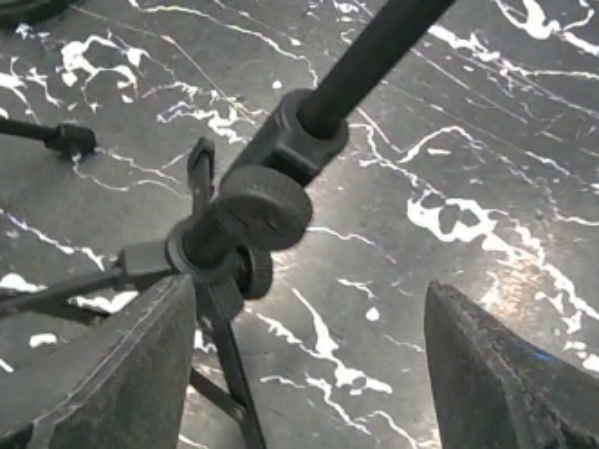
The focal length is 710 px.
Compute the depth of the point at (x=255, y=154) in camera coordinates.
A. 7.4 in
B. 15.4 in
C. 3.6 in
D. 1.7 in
A
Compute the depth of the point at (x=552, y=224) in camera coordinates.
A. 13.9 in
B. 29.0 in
A
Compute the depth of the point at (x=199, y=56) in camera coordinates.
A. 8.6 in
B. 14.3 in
B
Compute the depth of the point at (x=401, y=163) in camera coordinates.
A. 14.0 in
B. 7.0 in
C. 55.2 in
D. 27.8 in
A
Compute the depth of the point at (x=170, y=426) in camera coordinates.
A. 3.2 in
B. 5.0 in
B
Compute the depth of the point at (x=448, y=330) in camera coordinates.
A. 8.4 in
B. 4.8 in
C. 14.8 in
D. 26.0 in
B
